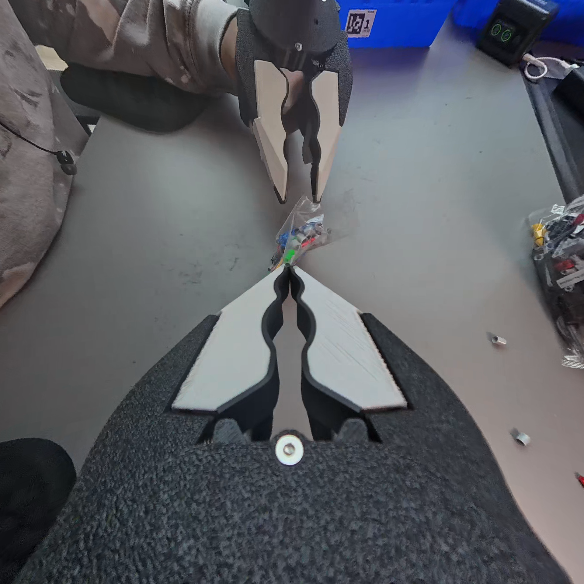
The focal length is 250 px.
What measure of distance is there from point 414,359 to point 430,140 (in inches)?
14.23

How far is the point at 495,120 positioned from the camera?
346 mm

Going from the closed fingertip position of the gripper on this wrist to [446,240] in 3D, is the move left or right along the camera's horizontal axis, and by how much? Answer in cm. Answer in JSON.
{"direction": "right", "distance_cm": 17.3}

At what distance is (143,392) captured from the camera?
0.07m

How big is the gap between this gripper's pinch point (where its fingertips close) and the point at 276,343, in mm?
94

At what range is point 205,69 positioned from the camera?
10.61 inches

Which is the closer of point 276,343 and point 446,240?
point 276,343

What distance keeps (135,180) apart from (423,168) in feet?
1.11

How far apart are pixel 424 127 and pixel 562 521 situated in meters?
0.43

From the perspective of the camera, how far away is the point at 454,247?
0.887 ft

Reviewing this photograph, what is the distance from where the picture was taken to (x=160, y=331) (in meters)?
0.22

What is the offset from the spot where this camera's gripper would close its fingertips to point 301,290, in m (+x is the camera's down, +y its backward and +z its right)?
(0.014, 0.039, 0.004)

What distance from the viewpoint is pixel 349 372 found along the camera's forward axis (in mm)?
73

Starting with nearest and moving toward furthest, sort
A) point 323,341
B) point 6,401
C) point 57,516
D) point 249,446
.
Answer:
1. point 249,446
2. point 323,341
3. point 57,516
4. point 6,401

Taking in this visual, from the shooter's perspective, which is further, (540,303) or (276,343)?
(540,303)

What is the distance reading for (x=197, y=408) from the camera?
6.4 centimetres

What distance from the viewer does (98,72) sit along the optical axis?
29.6cm

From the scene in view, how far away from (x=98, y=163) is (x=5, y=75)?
0.08 m

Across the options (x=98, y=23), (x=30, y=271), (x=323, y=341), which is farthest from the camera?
(x=98, y=23)

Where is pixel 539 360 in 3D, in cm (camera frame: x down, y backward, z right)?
(6.6, -23.4, 23.7)

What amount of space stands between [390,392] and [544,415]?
26.1 cm

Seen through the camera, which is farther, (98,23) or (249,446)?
(98,23)

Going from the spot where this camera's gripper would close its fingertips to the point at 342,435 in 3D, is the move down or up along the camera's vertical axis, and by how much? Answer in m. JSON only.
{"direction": "down", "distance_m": 0.048}

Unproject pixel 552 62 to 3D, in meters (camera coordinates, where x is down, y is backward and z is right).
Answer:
(-0.366, -0.392, 0.417)

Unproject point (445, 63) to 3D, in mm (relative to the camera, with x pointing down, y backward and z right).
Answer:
(-357, -382, 239)

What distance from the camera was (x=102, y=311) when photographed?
220 millimetres

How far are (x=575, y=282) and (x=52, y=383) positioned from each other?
0.46 metres
